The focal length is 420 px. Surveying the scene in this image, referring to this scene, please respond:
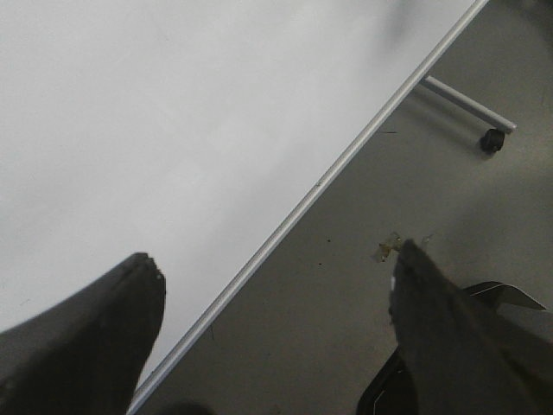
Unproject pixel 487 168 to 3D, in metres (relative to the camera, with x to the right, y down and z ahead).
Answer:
(0.591, -0.056, 1.198)

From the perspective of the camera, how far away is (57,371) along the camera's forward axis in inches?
2.74

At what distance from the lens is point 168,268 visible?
1.313 feet

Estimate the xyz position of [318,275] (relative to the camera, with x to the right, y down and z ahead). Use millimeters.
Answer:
(109, 231, 1126)

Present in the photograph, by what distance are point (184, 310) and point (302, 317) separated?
0.710 meters

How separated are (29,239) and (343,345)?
0.885 m

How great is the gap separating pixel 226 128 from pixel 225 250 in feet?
0.420

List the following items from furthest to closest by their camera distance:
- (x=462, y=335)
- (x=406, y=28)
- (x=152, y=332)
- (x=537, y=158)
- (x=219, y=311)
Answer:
(x=537, y=158), (x=406, y=28), (x=219, y=311), (x=152, y=332), (x=462, y=335)

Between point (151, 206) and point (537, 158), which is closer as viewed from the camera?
point (151, 206)

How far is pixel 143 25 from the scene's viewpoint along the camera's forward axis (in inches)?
12.61

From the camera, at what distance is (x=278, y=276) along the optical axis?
113.5 centimetres

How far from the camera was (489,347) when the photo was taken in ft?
0.237

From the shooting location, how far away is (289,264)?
114.4 centimetres

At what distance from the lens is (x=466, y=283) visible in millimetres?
1084

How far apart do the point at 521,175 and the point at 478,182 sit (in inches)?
4.75

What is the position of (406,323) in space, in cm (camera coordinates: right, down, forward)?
(3.2, 3.4, 10.7)

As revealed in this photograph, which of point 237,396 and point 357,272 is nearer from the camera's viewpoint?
point 237,396

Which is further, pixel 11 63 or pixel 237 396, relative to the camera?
pixel 237 396

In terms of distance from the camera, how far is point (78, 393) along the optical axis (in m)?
0.076

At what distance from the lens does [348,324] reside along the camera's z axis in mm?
1071

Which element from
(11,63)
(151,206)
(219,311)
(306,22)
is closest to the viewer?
(11,63)

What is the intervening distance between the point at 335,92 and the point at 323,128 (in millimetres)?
41

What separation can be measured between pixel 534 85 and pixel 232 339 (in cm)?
113.7
